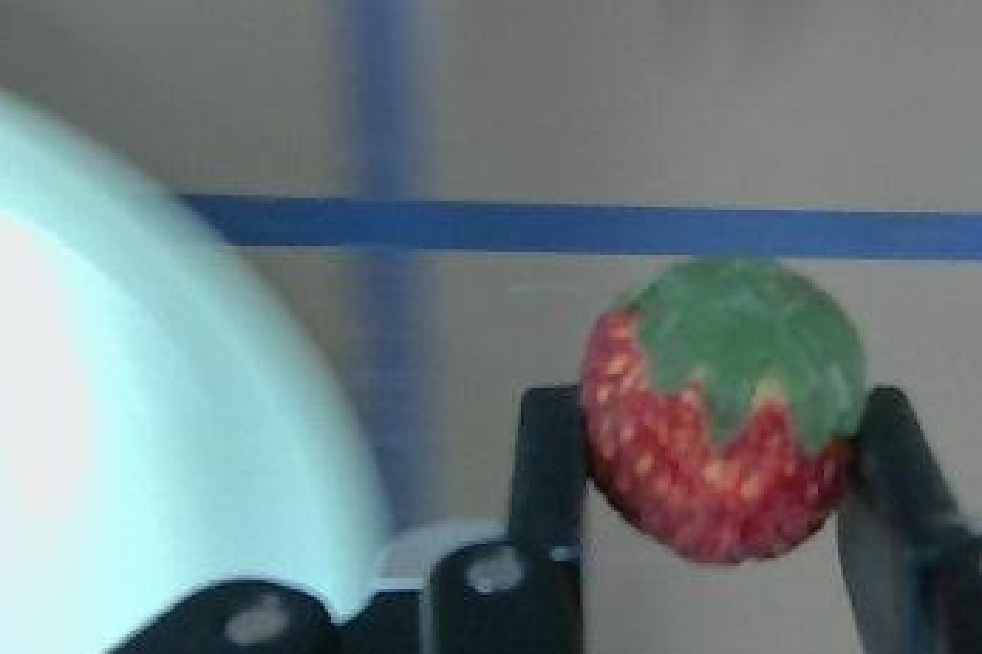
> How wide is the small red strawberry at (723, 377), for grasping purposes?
My estimate is 0.030 meters.
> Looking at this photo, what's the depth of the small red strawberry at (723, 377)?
0.141 meters.
